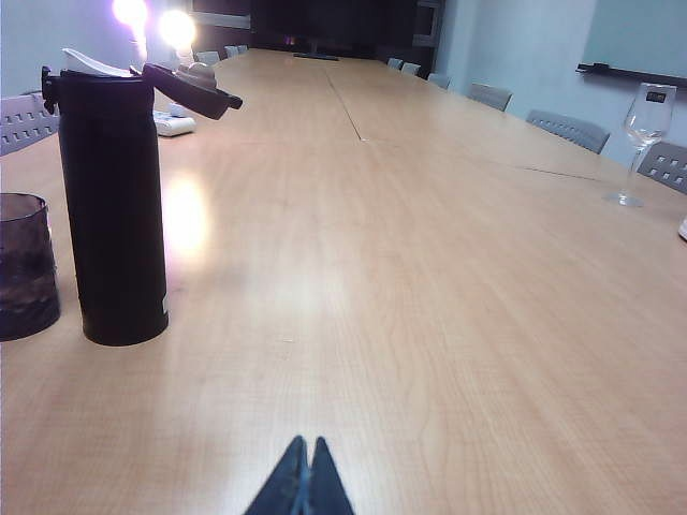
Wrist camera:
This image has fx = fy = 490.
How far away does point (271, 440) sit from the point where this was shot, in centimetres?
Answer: 30.9 centimetres
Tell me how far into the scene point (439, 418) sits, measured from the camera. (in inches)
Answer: 13.4 inches
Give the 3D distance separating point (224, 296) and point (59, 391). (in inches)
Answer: 6.6 inches
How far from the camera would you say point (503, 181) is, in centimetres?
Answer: 102.0 centimetres
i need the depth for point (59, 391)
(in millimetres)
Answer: 333 millimetres
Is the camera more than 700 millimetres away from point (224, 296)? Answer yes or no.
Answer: no
